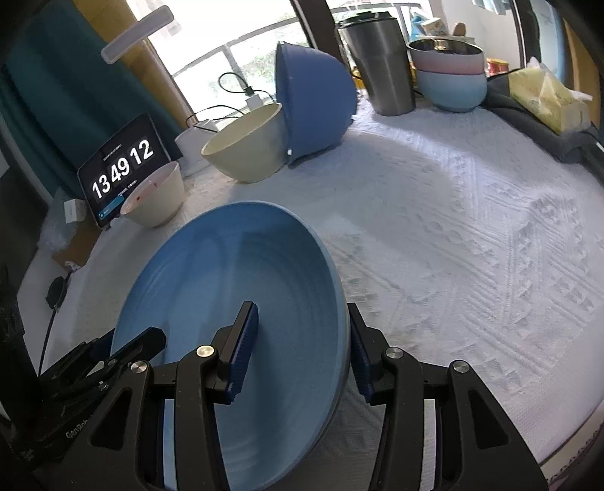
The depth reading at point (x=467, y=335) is 99 mm.
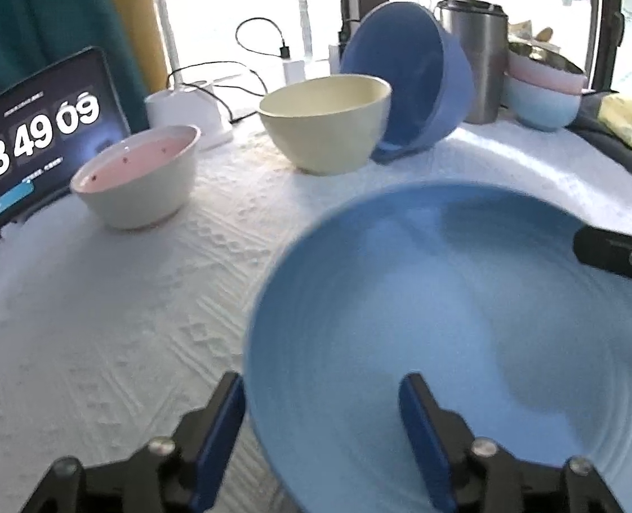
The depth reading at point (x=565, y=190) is 265 mm.
